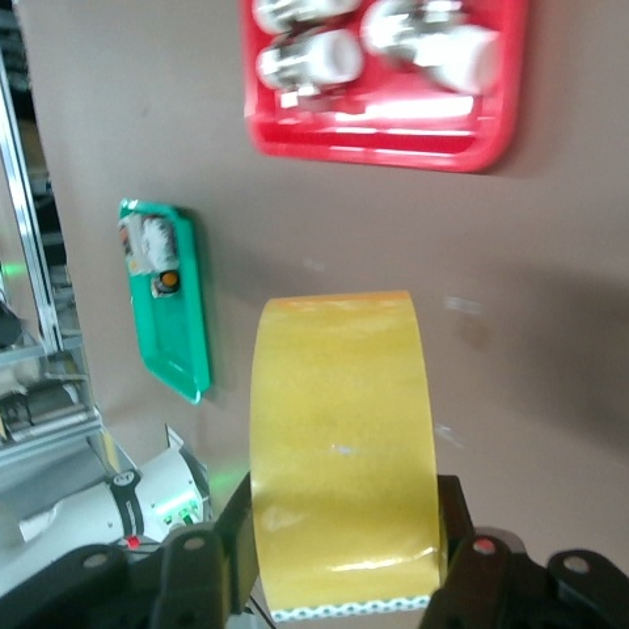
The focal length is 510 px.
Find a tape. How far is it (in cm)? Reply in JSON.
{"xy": [341, 426], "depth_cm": 14.6}
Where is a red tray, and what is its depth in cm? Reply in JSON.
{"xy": [391, 118], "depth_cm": 44.8}
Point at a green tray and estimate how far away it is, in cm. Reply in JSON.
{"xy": [169, 321], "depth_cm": 94.0}
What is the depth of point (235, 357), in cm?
78.0
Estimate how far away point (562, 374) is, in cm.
38.4
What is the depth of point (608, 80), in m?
0.314
